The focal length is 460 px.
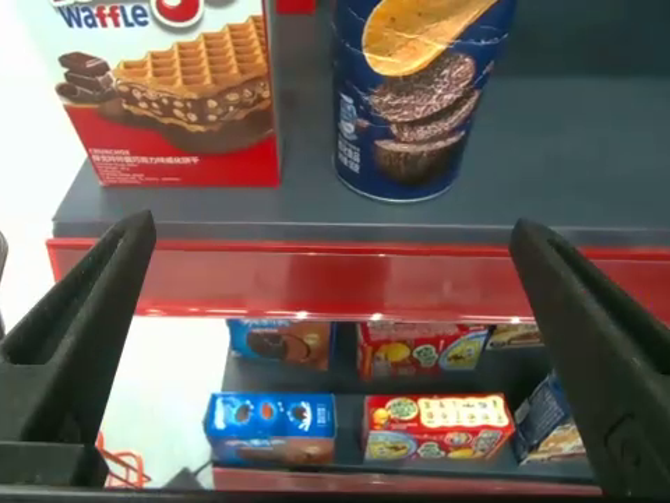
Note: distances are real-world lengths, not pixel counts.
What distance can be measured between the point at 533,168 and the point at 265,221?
0.143 metres

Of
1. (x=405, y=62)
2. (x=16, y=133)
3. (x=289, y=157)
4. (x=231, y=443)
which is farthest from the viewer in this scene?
(x=16, y=133)

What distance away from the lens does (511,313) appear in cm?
23.3

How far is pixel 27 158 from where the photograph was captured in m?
1.257

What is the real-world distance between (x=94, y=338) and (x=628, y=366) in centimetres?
10.0

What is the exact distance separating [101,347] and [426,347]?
0.499 meters

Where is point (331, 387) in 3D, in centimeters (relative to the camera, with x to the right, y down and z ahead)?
(-0.5, 17.1, 57.1)

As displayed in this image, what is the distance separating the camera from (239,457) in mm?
487

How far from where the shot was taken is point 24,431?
0.063 metres

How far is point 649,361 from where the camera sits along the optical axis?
89 millimetres

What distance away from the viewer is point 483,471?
52.3 centimetres

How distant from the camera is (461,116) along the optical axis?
8.01 inches

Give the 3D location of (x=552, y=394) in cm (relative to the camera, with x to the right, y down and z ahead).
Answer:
(21.1, 14.0, 45.9)

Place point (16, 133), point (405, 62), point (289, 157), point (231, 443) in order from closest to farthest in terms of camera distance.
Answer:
point (405, 62), point (289, 157), point (231, 443), point (16, 133)

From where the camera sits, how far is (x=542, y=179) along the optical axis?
0.794 ft

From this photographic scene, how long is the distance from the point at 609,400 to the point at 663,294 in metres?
0.171

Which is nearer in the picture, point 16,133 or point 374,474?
point 374,474

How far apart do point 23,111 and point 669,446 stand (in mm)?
1774

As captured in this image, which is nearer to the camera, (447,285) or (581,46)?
(447,285)

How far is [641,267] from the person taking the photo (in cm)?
22.1

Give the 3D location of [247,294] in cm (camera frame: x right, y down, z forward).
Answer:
(-4.4, 2.1, 22.4)

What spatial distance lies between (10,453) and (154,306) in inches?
6.85
